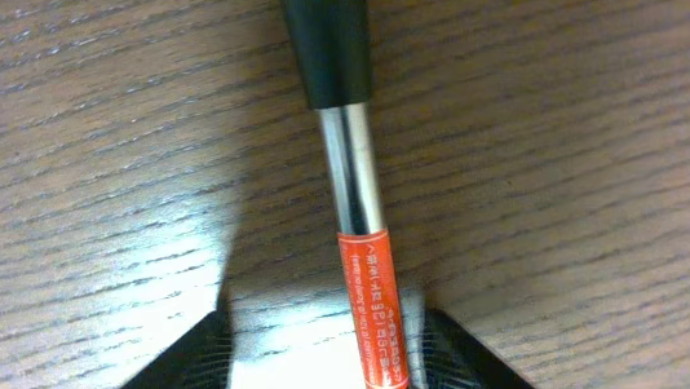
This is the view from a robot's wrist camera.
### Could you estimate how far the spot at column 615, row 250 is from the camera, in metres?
~0.094 metres.

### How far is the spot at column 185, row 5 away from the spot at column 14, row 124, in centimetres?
~4.4 centimetres.

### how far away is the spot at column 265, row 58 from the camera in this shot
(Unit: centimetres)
~8.1 centimetres.

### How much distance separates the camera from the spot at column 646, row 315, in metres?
~0.099 metres.

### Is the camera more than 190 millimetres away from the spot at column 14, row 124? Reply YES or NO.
NO.

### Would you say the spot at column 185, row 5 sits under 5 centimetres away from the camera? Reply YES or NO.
NO.

